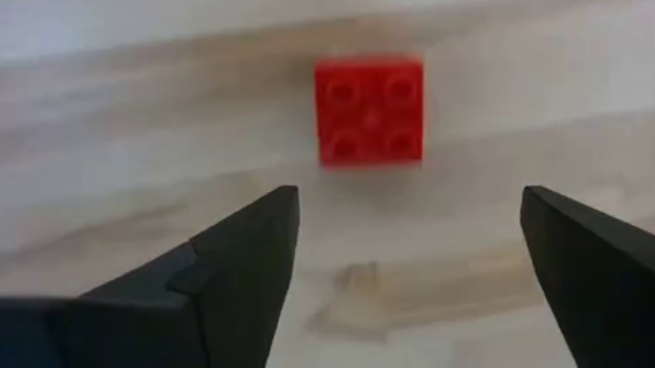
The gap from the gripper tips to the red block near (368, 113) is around 4 centimetres.
